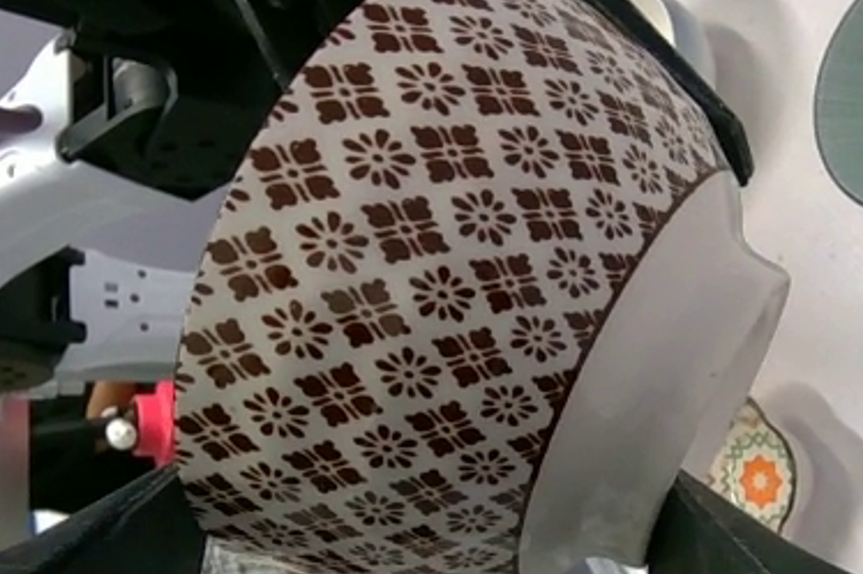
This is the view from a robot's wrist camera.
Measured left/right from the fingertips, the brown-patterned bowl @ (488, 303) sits 0.009 metres to the right.
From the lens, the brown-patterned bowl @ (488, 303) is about 0.107 metres away.
